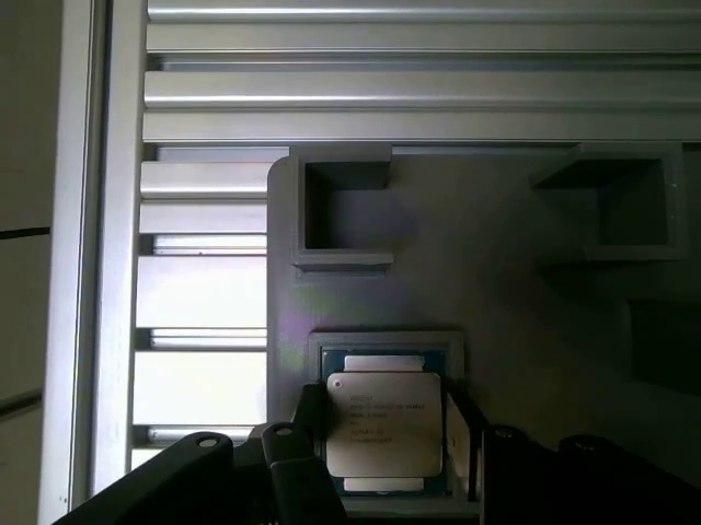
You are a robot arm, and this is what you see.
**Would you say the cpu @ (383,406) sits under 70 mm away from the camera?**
no

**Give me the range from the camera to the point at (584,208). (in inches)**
about 6.9 in

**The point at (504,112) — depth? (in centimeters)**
about 18.4 cm

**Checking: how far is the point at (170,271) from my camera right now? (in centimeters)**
about 18.0 cm

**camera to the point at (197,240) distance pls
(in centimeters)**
about 18.1 cm

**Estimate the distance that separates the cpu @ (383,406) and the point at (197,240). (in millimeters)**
about 101 mm

